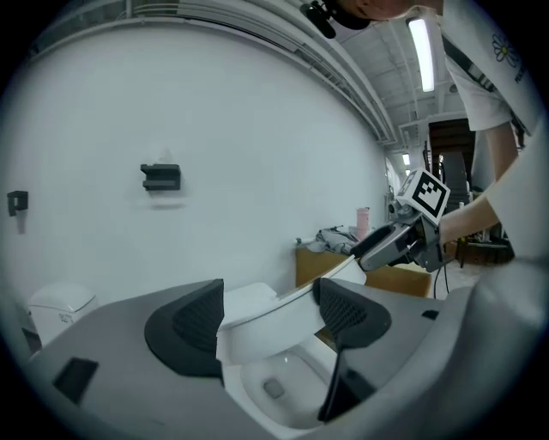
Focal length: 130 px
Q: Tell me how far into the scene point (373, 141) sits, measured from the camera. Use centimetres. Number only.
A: 226.6
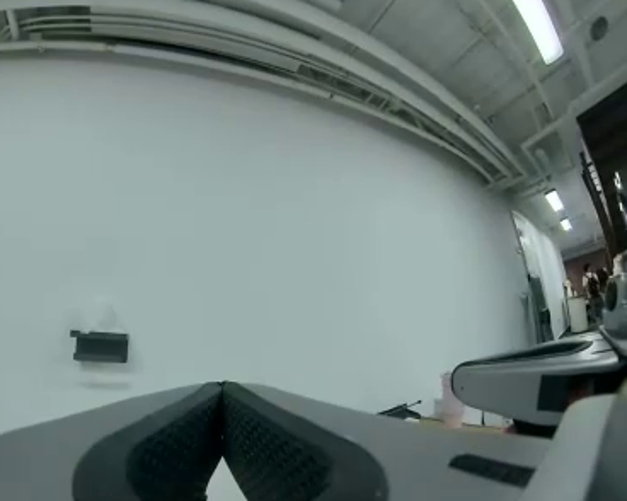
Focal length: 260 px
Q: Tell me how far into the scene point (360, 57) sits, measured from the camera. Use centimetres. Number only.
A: 165.1
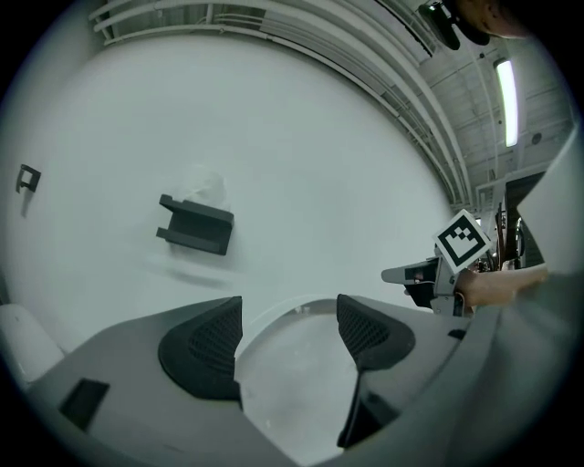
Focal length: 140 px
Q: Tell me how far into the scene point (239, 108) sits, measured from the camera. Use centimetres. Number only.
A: 41.5
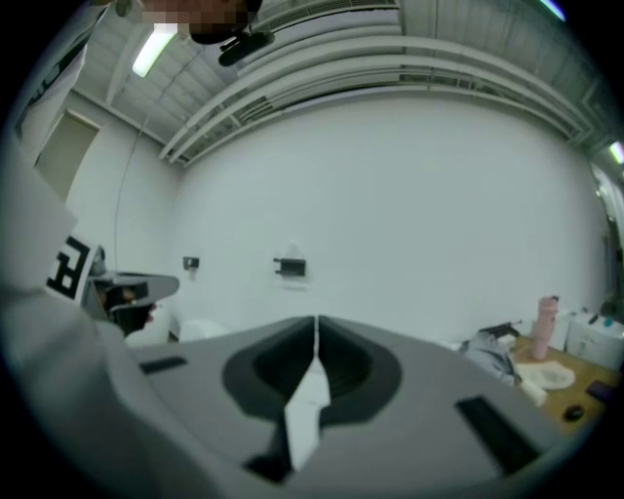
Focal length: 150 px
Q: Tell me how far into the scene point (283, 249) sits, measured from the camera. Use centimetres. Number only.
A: 89.7
